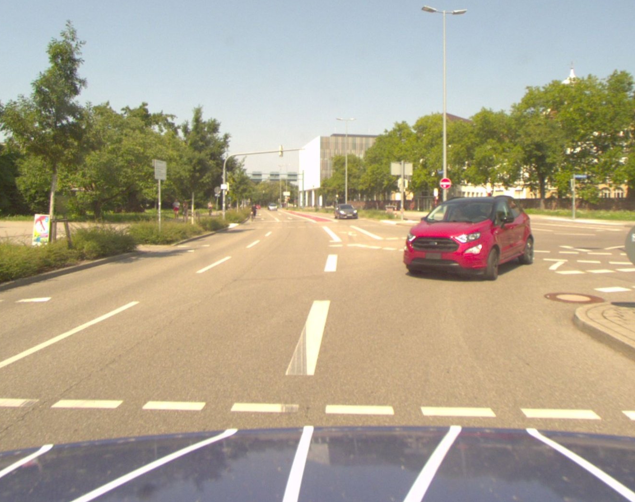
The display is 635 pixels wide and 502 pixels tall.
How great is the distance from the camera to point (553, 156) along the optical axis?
45036mm

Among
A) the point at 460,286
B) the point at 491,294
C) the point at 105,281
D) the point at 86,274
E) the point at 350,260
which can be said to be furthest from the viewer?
the point at 350,260

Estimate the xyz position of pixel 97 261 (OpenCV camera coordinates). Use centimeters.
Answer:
(-623, 27, 1217)

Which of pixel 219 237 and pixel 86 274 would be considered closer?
pixel 86 274

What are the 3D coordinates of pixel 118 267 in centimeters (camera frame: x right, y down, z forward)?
(-542, 43, 1174)

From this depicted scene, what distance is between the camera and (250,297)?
25.9 ft

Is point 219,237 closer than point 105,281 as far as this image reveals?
No

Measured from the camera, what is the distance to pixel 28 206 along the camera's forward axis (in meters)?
32.6

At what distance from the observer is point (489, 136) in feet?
230

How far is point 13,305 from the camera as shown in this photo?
7616 millimetres

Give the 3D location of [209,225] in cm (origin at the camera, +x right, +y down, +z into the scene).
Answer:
(-605, -147, 2392)

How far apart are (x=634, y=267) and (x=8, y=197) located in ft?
122

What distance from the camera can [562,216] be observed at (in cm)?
3818

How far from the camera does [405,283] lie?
9216 mm

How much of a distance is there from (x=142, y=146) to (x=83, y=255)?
64.6ft

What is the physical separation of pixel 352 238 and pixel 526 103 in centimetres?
5105

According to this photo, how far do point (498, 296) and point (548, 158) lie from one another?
4442 cm

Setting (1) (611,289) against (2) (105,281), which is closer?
(1) (611,289)

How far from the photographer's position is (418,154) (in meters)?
76.5

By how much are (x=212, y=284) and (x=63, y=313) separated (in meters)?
2.85

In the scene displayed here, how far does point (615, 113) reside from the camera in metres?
53.5

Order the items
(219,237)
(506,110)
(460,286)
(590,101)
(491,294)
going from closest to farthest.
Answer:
(491,294) → (460,286) → (219,237) → (590,101) → (506,110)

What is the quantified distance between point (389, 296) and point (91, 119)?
8.49m
